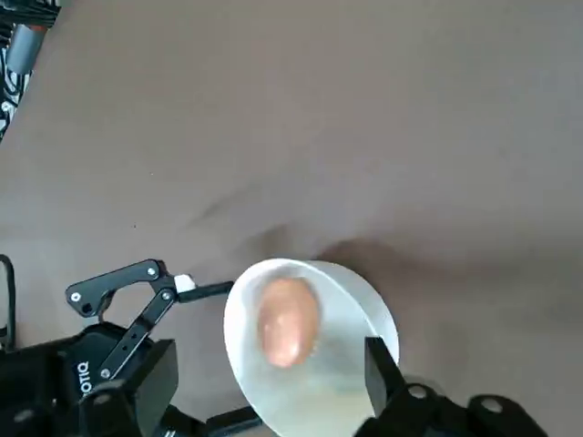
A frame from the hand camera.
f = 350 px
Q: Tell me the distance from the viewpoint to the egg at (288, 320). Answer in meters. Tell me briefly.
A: Estimated at 0.209 m.
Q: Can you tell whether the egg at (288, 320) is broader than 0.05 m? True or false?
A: False
